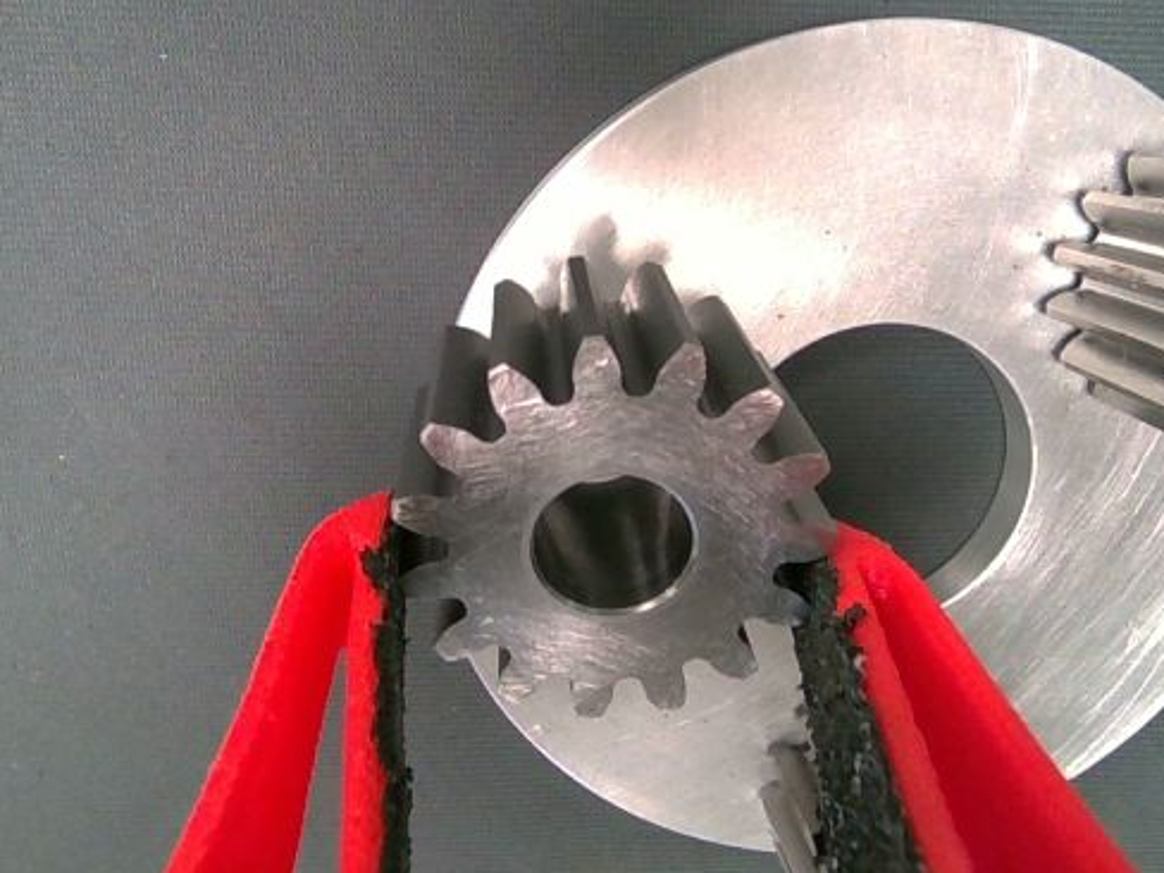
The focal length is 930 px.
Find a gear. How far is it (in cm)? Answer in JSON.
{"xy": [618, 499], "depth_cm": 9.8}
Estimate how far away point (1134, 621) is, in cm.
13.8
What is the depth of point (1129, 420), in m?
0.129
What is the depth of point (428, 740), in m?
0.153
